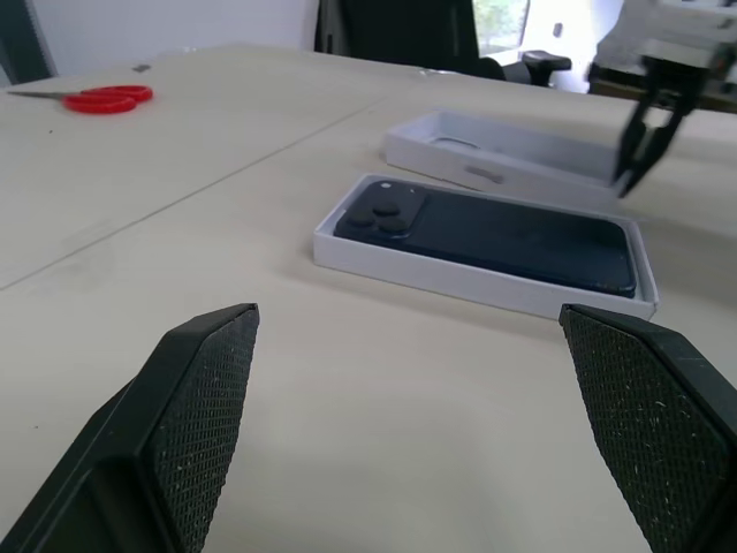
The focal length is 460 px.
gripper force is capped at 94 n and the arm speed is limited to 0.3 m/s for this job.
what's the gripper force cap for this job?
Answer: 94 n
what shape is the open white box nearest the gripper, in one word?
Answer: rectangular
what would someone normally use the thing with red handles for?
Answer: it's used for cutting things like paper or tape.
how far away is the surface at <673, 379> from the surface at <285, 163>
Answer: 36.2cm.
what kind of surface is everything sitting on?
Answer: a pale, off-white tabletop
